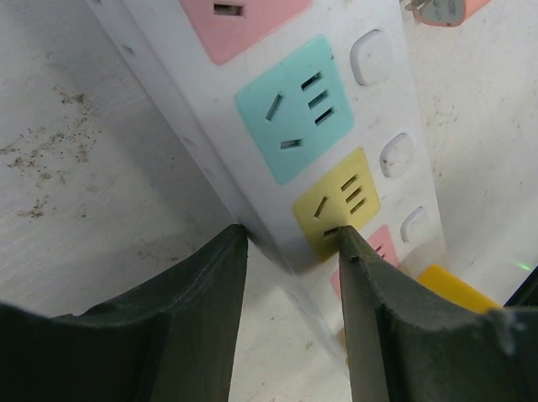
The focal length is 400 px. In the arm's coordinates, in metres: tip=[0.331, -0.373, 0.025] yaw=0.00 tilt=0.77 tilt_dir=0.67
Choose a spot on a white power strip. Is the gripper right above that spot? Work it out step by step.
White power strip: at (293, 119)
Spot straight below the gripper: (290, 231)
Error right in the picture ≈ -0.007 m
Error up in the picture ≈ 0.047 m
Picture right, in the arm's axes = (cos(yaw), sin(yaw)) = (cos(0.00), sin(0.00)) = (1.000, 0.000)
Picture up, in the arm's axes = (-sin(yaw), cos(yaw)) = (0.000, 1.000)
Move = error right · picture right + error up · picture up = -0.007 · (1.000, 0.000) + 0.047 · (0.000, 1.000) = (-0.007, 0.047) m
Target = tip + move = (0.331, -0.373) + (-0.007, 0.047) = (0.324, -0.326) m
Length of the move = √((-0.007)² + 0.047²) = 0.048 m
Lined up (within 0.02 m)? 0.048 ≥ 0.02, so no
